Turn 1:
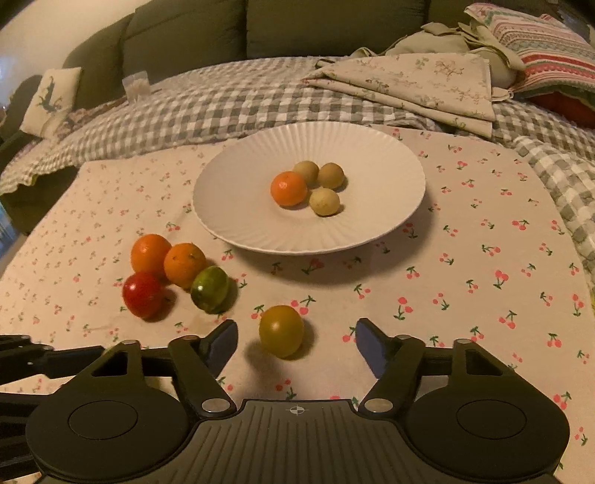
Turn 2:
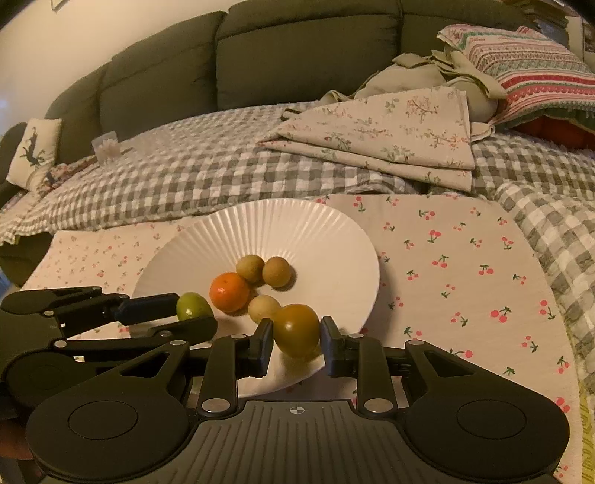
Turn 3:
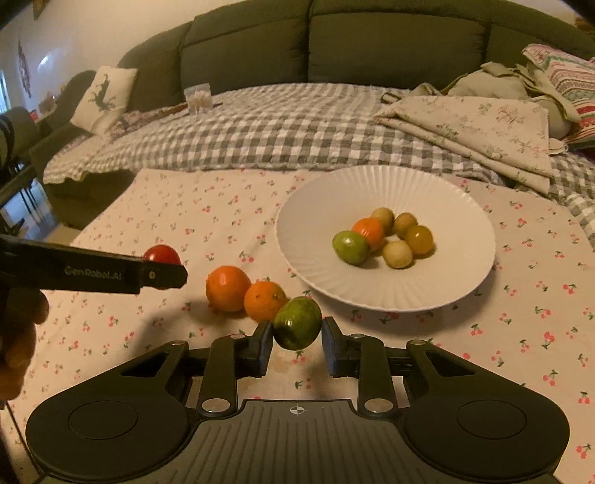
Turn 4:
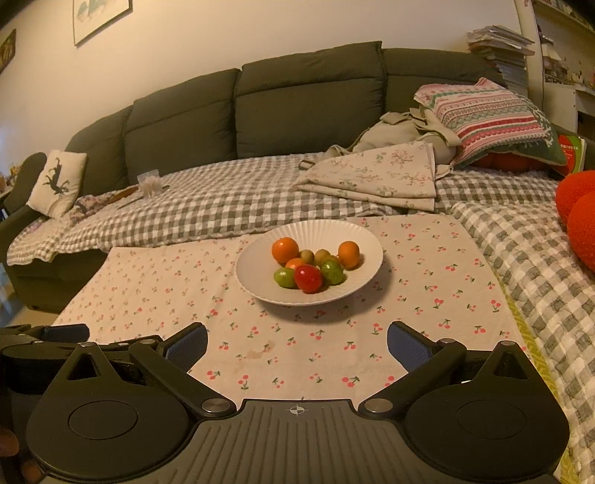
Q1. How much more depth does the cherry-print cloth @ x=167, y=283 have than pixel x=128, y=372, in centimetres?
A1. 39.5

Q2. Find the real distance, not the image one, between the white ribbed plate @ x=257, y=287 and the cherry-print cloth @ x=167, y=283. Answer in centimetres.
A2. 20.5

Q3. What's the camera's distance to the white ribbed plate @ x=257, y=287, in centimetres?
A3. 37.3

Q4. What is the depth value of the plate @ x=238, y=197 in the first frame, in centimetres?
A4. 26.0

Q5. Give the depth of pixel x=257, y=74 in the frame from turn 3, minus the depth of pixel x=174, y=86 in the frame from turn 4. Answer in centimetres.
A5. -21.1

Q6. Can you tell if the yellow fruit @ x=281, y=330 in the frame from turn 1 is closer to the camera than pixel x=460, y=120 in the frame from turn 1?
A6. yep

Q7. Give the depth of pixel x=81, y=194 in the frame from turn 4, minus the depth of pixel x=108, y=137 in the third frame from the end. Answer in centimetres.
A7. 54.4

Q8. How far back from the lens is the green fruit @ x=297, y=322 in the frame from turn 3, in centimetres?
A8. 13.1

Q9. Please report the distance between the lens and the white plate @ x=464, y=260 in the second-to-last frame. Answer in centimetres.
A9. 21.6

